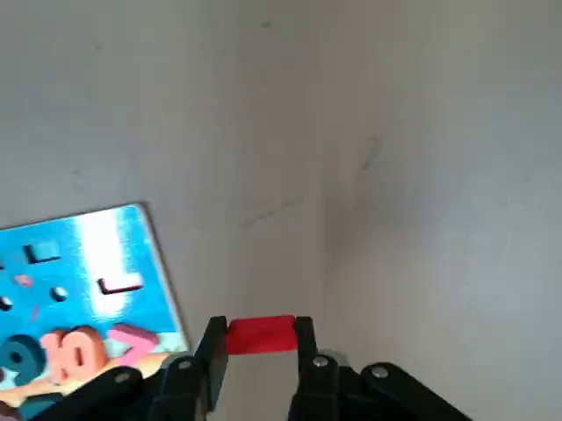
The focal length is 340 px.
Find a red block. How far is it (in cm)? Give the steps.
Position in the image: (260, 335)
Edge pixels: (259, 318), (262, 353)
Apparent size = √((262 − 259)² + (353 − 318)²) = 35 px
Physical size ≈ 1.5 cm
Depth = focal length × physical size ÷ apparent size = 340 × 1.5 ÷ 35 = 14.6 cm
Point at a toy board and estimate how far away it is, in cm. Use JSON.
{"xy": [86, 306], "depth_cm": 24.1}
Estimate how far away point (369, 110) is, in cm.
20.4
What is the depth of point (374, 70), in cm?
19.8
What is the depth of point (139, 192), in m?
0.23
